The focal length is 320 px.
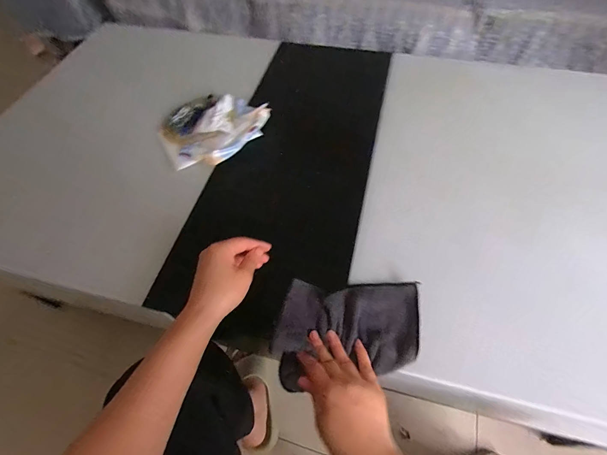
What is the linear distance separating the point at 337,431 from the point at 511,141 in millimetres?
657

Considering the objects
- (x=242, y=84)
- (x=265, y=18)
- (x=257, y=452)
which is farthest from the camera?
(x=242, y=84)

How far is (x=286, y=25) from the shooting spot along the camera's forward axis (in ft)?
3.249

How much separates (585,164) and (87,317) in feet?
2.871

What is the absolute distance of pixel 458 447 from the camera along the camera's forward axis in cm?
69.8

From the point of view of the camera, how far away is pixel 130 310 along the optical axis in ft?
1.635

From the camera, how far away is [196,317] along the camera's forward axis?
0.347 meters

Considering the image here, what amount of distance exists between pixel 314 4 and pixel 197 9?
0.408 metres

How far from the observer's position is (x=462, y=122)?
2.260ft

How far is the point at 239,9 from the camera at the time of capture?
3.347ft

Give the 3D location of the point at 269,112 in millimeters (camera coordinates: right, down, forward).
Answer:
(-67, -224, 628)

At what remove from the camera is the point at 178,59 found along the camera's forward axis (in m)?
1.125

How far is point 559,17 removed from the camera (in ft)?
2.817

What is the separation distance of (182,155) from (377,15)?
738 millimetres

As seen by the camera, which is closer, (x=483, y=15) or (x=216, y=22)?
(x=483, y=15)

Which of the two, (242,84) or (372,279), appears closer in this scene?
(372,279)

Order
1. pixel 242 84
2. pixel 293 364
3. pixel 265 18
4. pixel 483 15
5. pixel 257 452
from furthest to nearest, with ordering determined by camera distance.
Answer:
pixel 242 84 > pixel 265 18 > pixel 483 15 > pixel 257 452 > pixel 293 364

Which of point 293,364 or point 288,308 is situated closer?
point 293,364

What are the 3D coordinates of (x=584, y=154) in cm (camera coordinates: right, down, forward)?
(53.1, -13.9, 61.1)

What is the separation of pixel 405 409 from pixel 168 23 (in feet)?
4.541

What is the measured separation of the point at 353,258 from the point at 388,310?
3.68 inches

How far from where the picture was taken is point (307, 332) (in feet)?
1.403

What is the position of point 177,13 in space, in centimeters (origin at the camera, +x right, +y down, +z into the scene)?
(-42.6, -72.5, 109.6)
